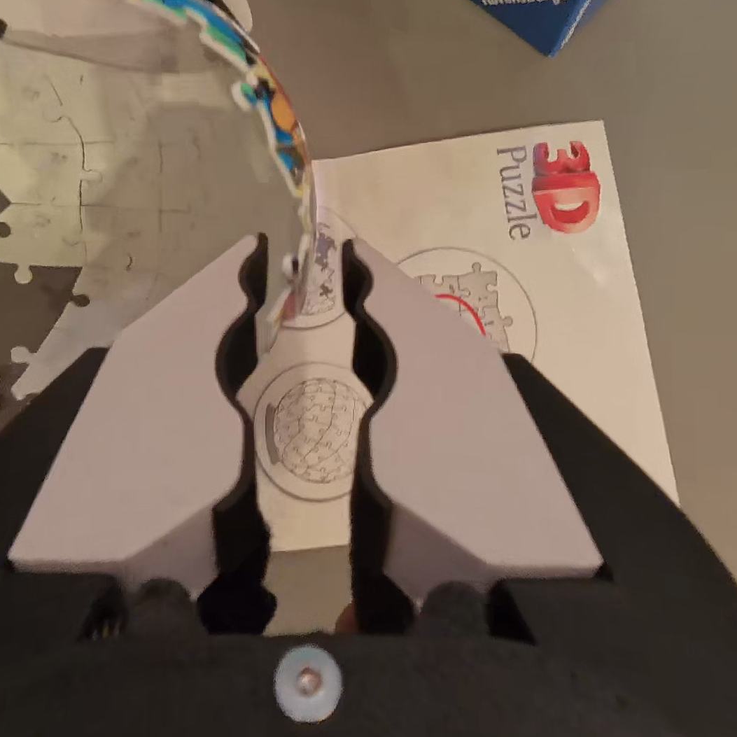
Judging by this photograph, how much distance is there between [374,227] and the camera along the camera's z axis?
0.727 ft

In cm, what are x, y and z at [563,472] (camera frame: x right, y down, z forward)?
(2.5, 1.3, 8.0)

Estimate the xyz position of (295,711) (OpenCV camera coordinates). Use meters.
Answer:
(-0.007, 0.029, 0.054)

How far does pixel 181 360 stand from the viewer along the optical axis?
90 millimetres

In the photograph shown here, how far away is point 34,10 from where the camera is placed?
0.10 metres

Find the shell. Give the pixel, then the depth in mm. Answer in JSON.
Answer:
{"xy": [71, 177], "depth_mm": 176}

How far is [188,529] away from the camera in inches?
2.67

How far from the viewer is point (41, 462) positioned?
72 millimetres

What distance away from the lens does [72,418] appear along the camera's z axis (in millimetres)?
78

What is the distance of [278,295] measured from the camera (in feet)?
0.48

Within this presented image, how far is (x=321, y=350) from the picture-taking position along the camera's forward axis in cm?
22.1

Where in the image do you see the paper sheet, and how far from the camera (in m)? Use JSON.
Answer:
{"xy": [580, 351], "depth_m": 0.221}
